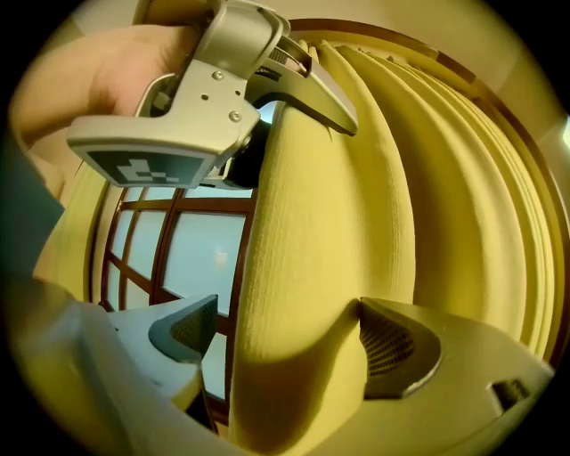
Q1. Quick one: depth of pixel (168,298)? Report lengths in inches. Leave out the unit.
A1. 10.4

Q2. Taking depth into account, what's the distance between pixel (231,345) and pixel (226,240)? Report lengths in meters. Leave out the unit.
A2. 0.227

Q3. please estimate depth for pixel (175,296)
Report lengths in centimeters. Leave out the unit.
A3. 26.6

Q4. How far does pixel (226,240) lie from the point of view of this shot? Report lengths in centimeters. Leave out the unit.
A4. 28.6

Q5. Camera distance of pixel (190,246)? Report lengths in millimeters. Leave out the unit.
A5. 297

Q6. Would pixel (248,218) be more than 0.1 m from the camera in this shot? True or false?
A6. true

